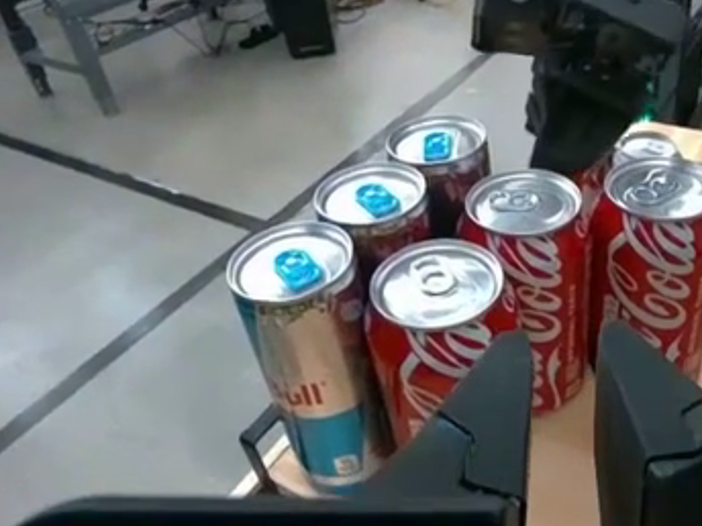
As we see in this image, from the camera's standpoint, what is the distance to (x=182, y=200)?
2.621 meters

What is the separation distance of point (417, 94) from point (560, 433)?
283.1 cm

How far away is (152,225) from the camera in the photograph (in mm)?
2525

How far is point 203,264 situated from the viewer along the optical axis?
228.3 centimetres

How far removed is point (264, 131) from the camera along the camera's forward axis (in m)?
2.992

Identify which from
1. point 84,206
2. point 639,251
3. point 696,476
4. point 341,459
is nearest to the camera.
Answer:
point 696,476

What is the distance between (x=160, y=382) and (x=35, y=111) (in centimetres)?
224.7

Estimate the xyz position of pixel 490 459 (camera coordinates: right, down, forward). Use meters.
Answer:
(0.014, 0.019, 0.063)

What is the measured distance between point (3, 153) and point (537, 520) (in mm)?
3381

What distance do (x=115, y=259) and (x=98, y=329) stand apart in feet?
1.133

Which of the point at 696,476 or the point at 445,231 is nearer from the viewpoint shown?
the point at 696,476

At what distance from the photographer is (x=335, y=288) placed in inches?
10.49

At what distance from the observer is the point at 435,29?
3.649 m

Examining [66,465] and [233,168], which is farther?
[233,168]

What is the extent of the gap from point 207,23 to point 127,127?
1272mm

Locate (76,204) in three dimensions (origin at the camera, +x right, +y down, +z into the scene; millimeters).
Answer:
(-1025, -225, 2738)

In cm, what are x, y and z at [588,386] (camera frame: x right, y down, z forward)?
(13.5, 7.0, 36.0)

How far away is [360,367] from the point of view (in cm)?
29.4

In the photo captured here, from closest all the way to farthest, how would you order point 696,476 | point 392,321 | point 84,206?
point 696,476 → point 392,321 → point 84,206

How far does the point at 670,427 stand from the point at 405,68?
3.376 meters

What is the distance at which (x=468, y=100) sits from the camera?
9.469ft

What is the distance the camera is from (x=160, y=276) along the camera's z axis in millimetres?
2273

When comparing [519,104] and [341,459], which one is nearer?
[341,459]
